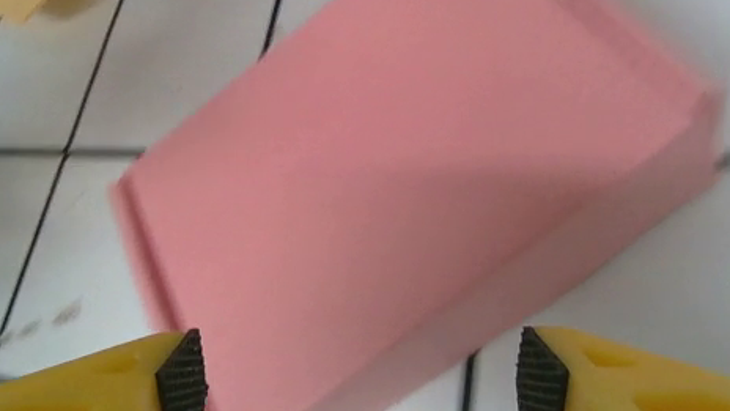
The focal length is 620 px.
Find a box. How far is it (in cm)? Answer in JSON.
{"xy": [417, 162], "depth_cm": 16.5}
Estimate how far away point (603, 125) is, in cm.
14.8
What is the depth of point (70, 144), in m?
0.29
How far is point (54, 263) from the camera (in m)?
0.27
